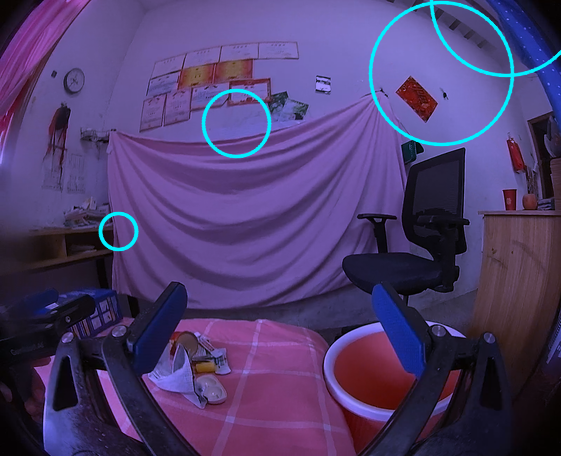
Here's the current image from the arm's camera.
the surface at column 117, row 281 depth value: 1.011 meters
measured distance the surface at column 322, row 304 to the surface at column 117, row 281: 1.266 meters
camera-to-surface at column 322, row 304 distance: 1.213 meters
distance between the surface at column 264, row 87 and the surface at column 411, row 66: 1.285 meters
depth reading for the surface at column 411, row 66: 1.175 meters
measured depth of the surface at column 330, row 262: 1.130 meters
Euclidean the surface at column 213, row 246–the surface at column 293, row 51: 1.436 meters
